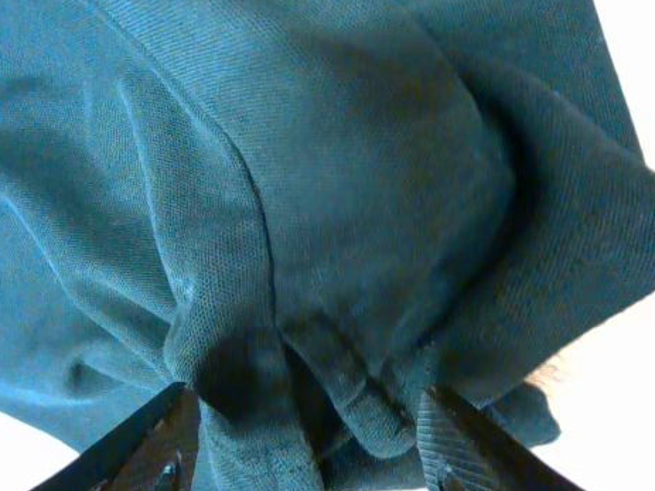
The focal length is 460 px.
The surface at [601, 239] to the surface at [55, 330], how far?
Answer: approx 0.171 m
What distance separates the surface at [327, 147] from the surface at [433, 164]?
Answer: I get 0.026 m.
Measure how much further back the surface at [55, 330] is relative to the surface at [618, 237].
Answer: The gap is 0.060 m.
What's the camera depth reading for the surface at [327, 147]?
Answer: Somewhere near 0.108 m.
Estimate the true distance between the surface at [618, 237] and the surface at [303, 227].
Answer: 0.069 m or so.
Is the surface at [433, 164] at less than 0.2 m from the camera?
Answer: Yes.
